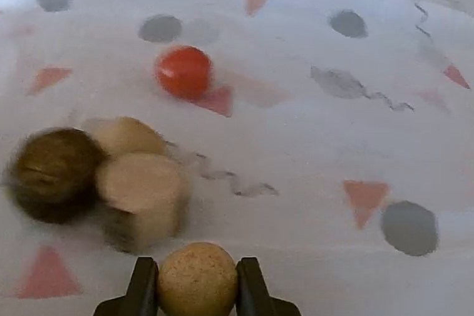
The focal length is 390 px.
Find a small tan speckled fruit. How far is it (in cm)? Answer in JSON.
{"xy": [198, 281], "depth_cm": 10.5}
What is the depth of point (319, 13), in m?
0.263
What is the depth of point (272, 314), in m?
0.088
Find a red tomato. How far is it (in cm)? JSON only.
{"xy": [181, 71], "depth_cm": 19.9}
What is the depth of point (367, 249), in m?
0.144
